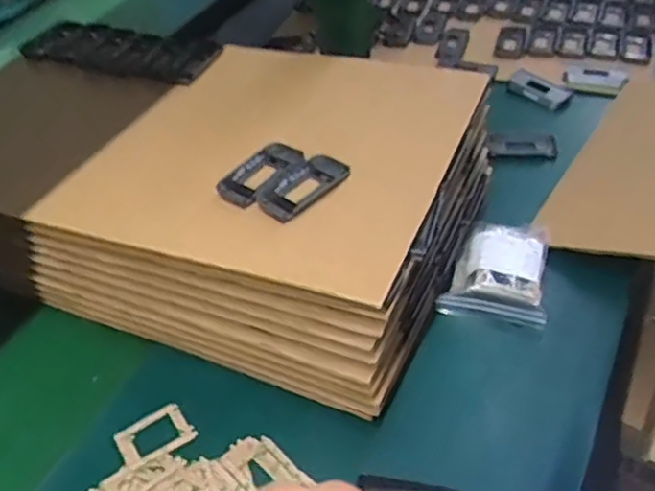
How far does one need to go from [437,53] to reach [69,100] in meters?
0.46

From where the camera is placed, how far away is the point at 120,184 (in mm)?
572

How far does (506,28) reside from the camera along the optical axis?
0.89 m

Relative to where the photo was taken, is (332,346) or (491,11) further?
(491,11)

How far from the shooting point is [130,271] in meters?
0.54

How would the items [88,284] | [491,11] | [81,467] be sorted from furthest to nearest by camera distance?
[491,11] → [88,284] → [81,467]

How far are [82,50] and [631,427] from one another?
2.376 ft

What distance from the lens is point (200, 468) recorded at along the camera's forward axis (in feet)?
1.63

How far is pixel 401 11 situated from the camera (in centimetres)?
96.7

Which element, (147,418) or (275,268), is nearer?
(275,268)

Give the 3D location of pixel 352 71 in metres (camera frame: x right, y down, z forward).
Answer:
(0.024, -0.170, 0.661)

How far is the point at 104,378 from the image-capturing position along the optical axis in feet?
1.93

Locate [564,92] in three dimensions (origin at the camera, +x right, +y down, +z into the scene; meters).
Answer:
(0.277, -0.179, 0.790)

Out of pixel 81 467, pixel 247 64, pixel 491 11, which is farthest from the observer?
pixel 491 11

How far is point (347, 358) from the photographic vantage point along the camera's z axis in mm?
486

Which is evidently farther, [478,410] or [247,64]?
[247,64]

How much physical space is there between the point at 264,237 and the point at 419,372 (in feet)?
0.56

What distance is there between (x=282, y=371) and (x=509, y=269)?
0.691 feet

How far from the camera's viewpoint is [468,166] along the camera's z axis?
1.981 feet

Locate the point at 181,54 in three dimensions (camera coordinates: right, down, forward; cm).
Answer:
(-16.1, -21.1, 74.6)

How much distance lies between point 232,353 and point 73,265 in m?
0.16

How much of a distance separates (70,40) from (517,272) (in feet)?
1.83

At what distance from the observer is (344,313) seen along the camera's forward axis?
467mm
